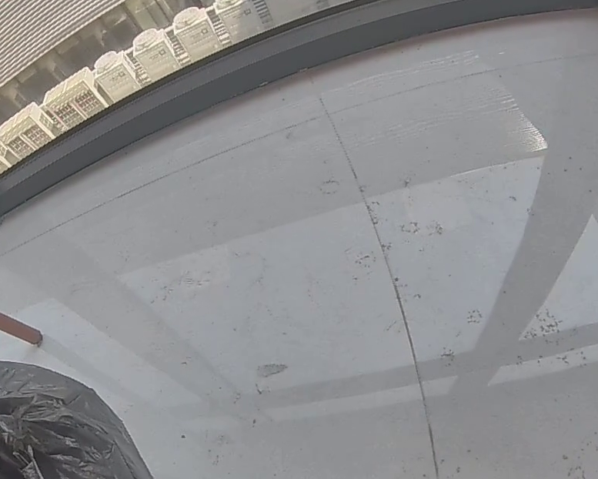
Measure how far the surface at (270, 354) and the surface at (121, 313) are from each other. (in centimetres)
That's roughly 24.3 centimetres.

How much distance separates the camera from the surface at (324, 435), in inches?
That's 16.4 inches.

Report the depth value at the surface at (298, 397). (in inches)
Depth: 17.6 inches.

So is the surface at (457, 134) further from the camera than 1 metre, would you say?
no

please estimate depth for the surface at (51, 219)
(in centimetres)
The surface at (51, 219) sits about 75.8 centimetres away.

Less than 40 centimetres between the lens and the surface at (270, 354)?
no

